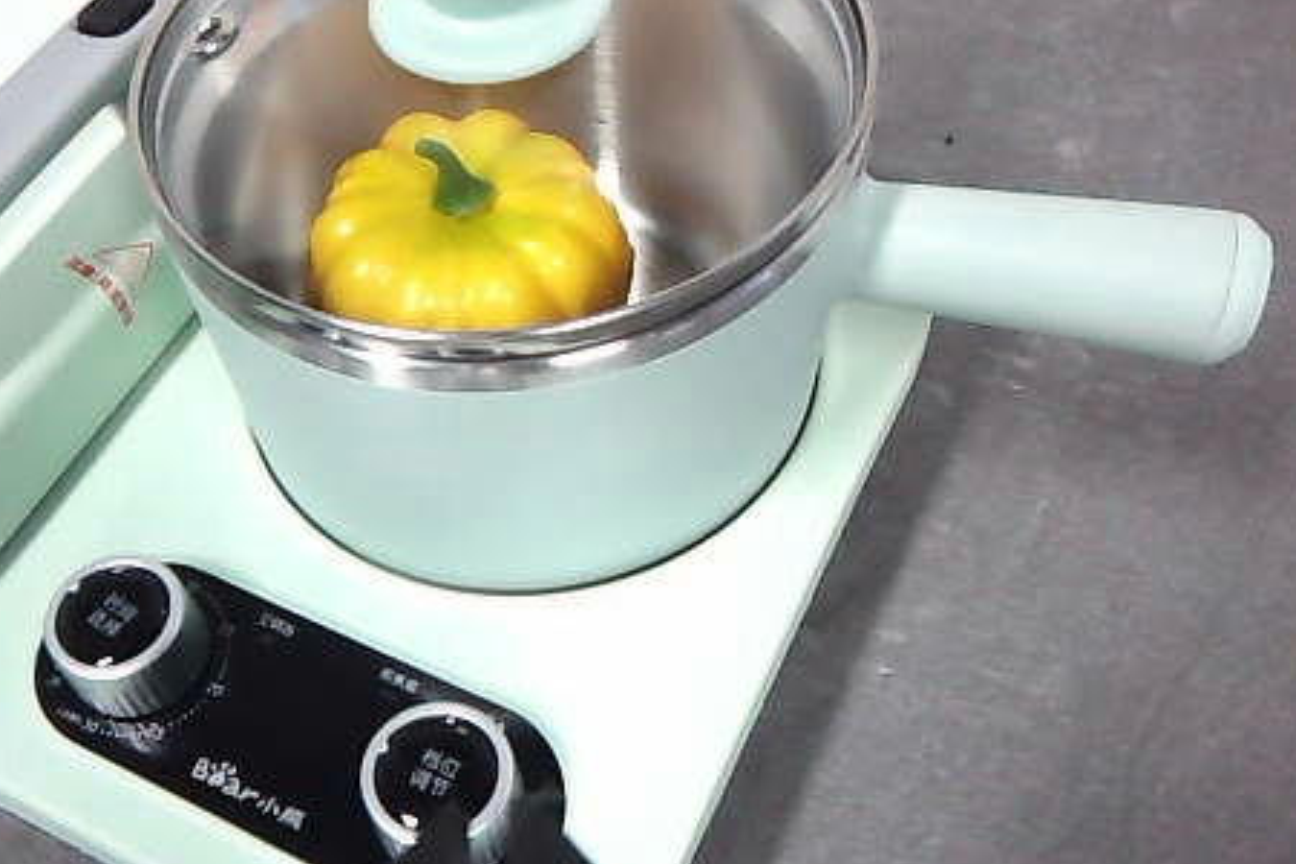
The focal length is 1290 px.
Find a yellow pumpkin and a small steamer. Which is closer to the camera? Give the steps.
Yellow pumpkin: at (470, 226), depth: about 30.8 cm
Small steamer: at (519, 439), depth: about 25.8 cm
Compare the depths: 25.8 < 30.8
Closer: small steamer
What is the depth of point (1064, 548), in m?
0.36
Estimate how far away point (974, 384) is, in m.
0.40
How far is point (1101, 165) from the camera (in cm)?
43.8
